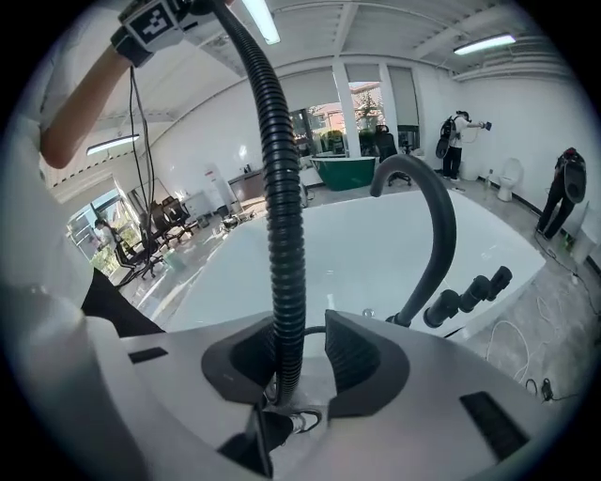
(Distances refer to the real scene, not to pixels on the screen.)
Judging from the image, how far is the spot at (x=238, y=167) from the spot at (x=338, y=229)? The segment joining the spot at (x=238, y=167) and the spot at (x=338, y=229) has a length of 10.5 feet.
is the spot at (x=335, y=115) further away than 5 feet from cam Yep
Which is closer to the camera if you compare the spot at (x=338, y=229) and the spot at (x=191, y=151)? Weighing the spot at (x=338, y=229) against the spot at (x=191, y=151) for camera distance, the nearer is the spot at (x=338, y=229).
closer to camera: the spot at (x=238, y=167) or the spot at (x=420, y=164)? Comparing the spot at (x=238, y=167) with the spot at (x=420, y=164), the nearer to the camera is the spot at (x=420, y=164).
Tell me the distance between the spot at (x=185, y=242) and the spot at (x=335, y=115). Measured point to point, the spot at (x=185, y=242) and the spot at (x=335, y=115) are 14.2 feet apart.
